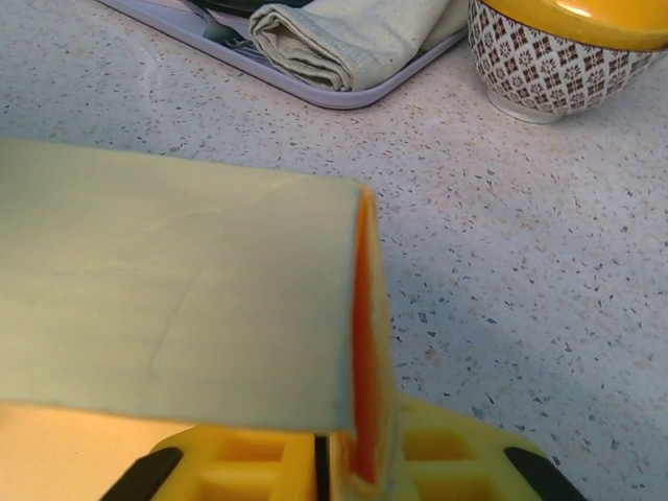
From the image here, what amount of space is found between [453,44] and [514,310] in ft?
0.786

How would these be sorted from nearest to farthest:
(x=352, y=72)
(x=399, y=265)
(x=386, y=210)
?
(x=399, y=265) < (x=386, y=210) < (x=352, y=72)

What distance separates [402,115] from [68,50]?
0.742ft

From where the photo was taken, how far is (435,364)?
0.151 metres

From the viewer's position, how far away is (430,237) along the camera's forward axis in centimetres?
19.1

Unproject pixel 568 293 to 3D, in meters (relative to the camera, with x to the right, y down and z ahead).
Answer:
(0.102, 0.017, 0.177)

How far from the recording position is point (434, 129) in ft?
0.806

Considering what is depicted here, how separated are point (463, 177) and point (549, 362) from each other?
10.6 cm

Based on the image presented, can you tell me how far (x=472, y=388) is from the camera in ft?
0.481

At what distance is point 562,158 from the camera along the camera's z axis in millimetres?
239

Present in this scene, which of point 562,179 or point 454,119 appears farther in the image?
point 454,119

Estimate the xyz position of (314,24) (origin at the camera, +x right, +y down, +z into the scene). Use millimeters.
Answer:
(-12, -137, 242)

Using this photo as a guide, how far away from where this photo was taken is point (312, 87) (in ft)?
0.779

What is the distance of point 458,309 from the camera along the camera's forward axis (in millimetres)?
167

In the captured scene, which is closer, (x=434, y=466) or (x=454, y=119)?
(x=434, y=466)

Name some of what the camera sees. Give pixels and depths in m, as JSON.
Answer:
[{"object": "patterned bowl", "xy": [564, 52], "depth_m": 0.200}, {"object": "tray", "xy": [344, 96], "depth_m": 0.234}, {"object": "folded towel", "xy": [355, 37], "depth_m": 0.258}]

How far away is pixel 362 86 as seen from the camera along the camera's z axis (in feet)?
0.772

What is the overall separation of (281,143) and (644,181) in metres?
0.208
